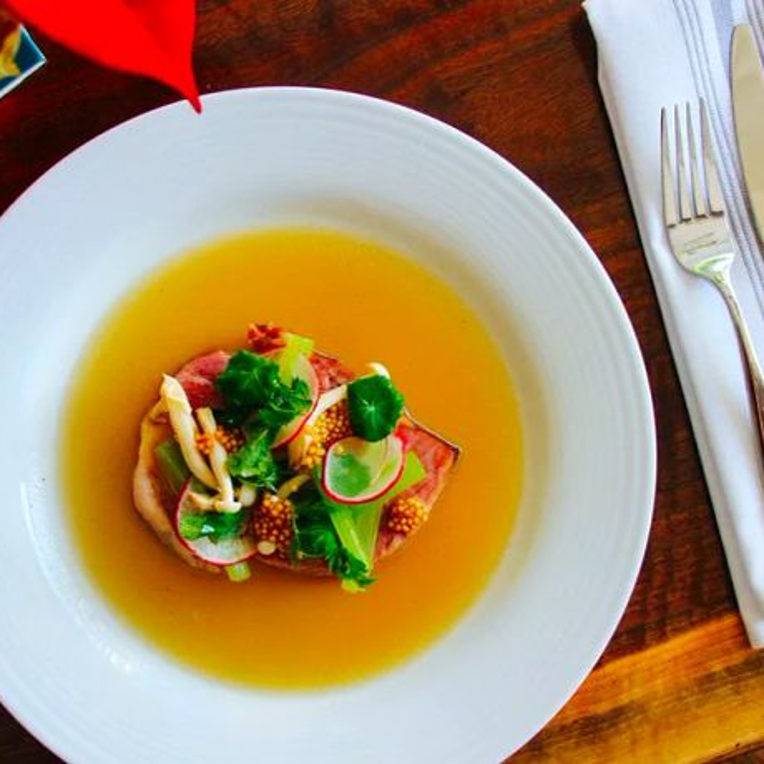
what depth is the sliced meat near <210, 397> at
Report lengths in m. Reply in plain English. Along the camera's viewing axis, the sliced meat near <210, 397> is 0.642 meters out.
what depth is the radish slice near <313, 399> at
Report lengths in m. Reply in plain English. Along the camera's viewing axis, the radish slice near <313, 399> is 0.640 meters out.
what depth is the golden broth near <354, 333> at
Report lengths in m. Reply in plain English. Along the camera's viewing axis, the golden broth near <354, 333> is 0.665 meters out.
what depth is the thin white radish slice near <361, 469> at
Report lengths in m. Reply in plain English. Along the camera's viewing axis, the thin white radish slice near <361, 469> is 0.634 meters out.
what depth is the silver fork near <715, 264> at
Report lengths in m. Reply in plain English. Along the camera's viewing axis, the silver fork near <715, 264> is 0.653 meters out.
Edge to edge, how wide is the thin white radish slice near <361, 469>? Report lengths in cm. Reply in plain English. For the thin white radish slice near <361, 469>, the width is 3.4 centimeters.
